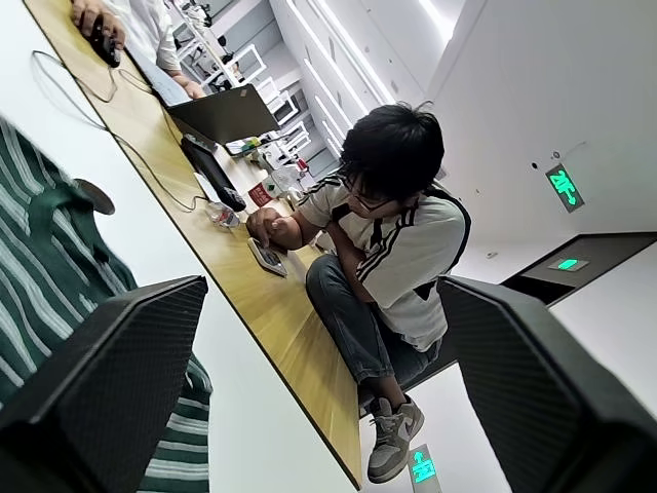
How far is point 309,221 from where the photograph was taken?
41.16 inches

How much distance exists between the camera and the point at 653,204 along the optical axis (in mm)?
2077

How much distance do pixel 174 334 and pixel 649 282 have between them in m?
2.484

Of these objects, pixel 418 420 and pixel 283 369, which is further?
pixel 418 420

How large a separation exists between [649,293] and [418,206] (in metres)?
1.780

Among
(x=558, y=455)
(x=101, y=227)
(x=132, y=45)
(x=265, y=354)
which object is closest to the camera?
(x=558, y=455)

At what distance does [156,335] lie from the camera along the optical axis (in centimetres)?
7.6

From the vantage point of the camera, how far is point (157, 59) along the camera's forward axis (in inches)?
44.73

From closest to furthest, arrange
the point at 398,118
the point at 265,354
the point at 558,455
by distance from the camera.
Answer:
the point at 558,455, the point at 265,354, the point at 398,118

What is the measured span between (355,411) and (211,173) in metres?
0.636

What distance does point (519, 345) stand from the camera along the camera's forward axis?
2.47 inches

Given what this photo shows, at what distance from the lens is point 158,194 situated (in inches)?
19.37

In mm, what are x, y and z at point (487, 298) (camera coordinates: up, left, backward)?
(-8, -39, -75)

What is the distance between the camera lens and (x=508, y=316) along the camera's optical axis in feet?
0.219

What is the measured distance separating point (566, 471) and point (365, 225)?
33.49 inches

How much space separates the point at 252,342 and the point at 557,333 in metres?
0.444

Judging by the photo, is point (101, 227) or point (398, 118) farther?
point (398, 118)

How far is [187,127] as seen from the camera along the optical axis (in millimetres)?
884

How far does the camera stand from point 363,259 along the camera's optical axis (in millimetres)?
915

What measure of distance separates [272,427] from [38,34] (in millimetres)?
661

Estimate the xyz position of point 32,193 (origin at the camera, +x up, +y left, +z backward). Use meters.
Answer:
(0.065, 0.265, -0.279)

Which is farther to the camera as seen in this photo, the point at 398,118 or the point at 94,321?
the point at 398,118

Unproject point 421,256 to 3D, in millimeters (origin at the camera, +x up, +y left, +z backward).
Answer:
(23, -235, -768)
